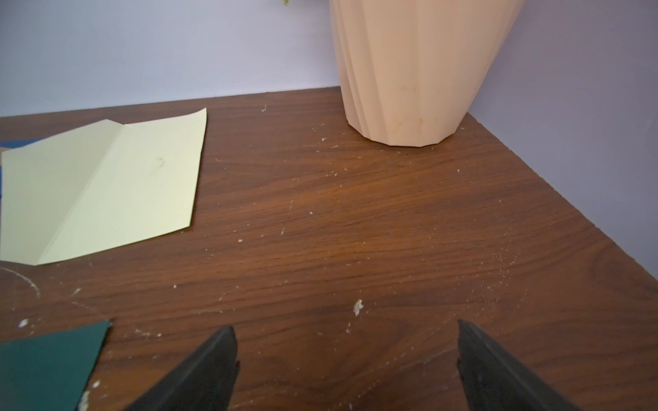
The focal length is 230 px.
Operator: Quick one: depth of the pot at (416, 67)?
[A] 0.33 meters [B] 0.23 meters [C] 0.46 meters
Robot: [B] 0.23 meters
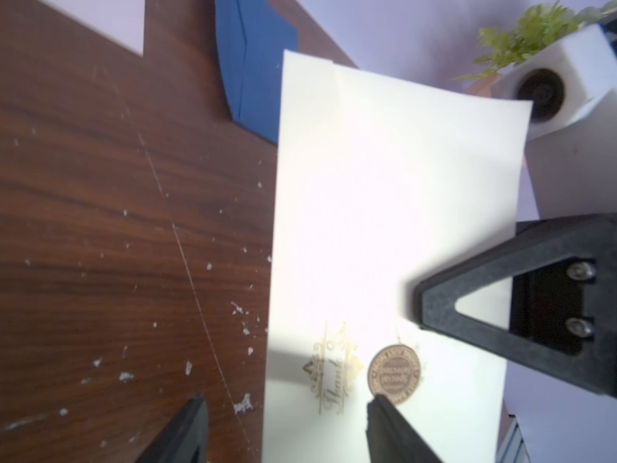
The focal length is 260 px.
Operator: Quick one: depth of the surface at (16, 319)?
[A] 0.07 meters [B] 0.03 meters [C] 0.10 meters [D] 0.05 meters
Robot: [C] 0.10 meters
